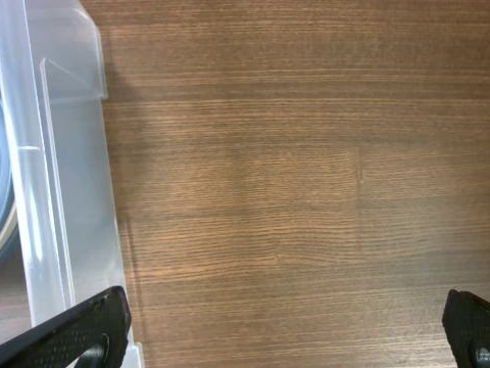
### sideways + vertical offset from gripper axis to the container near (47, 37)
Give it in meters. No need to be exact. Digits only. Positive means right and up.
-0.13, 0.07

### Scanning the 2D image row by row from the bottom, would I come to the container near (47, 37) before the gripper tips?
no

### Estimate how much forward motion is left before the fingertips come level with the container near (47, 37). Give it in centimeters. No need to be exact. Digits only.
11

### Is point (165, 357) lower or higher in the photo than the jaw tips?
lower

